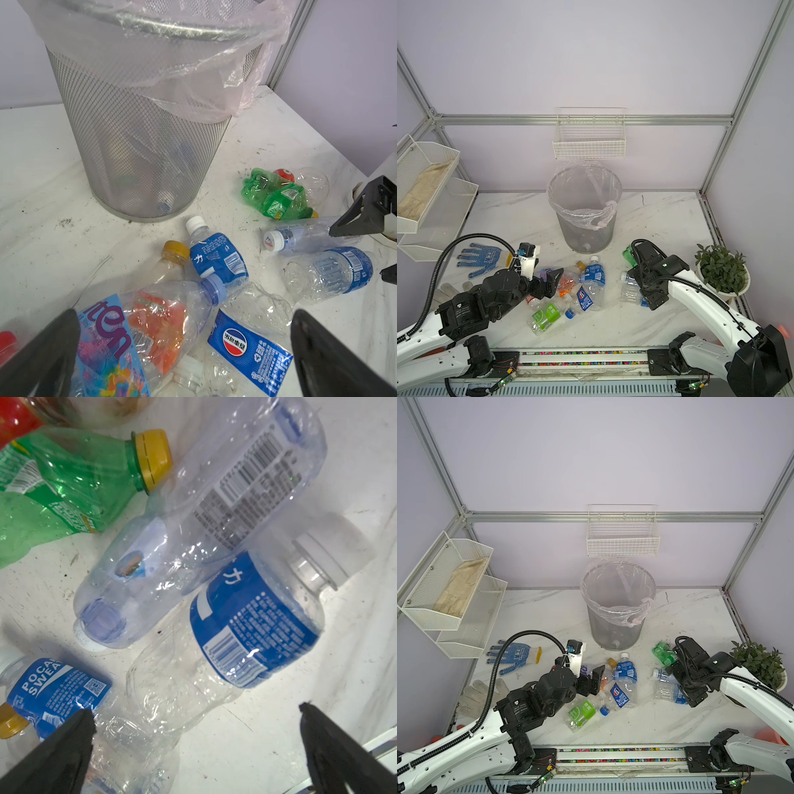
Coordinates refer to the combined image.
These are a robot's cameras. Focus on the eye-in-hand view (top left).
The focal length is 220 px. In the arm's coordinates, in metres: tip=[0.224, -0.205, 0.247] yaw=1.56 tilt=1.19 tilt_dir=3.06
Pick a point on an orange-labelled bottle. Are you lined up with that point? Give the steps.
Orange-labelled bottle: pixel (161, 319)
Spot straight below the gripper: (154, 370)
Offset right in the picture ≈ 0.005 m
Offset up in the picture ≈ 0.044 m
Picture right, in the arm's axes = (cos(yaw), sin(yaw)) = (cos(1.56), sin(1.56)) = (0.011, 1.000)
Picture up, in the arm's axes = (-sin(yaw), cos(yaw)) = (-1.000, 0.011)
Move = offset right * picture right + offset up * picture up = 0.005 * (0.011, 1.000) + 0.044 * (-1.000, 0.011) = (-0.044, 0.005) m
New position = tip + move = (0.224, -0.205) + (-0.044, 0.005) = (0.180, -0.200) m
Distance to move = sqrt((-0.044)^2 + 0.005^2) = 0.044 m
Lined up (within 0.02 m)? 0.044 >= 0.02, so no
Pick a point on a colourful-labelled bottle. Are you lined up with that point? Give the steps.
Colourful-labelled bottle: pixel (106, 343)
Spot straight below the gripper: (154, 370)
Offset right in the picture ≈ -0.046 m
Offset up in the picture ≈ 0.016 m
Picture right, in the arm's axes = (cos(yaw), sin(yaw)) = (cos(1.56), sin(1.56)) = (0.011, 1.000)
Picture up, in the arm's axes = (-sin(yaw), cos(yaw)) = (-1.000, 0.011)
Move = offset right * picture right + offset up * picture up = -0.046 * (0.011, 1.000) + 0.016 * (-1.000, 0.011) = (-0.017, -0.046) m
New position = tip + move = (0.224, -0.205) + (-0.017, -0.046) = (0.207, -0.251) m
Distance to move = sqrt((-0.017)^2 + (-0.046)^2) = 0.049 m
Lined up (within 0.02 m)? 0.049 >= 0.02, so no
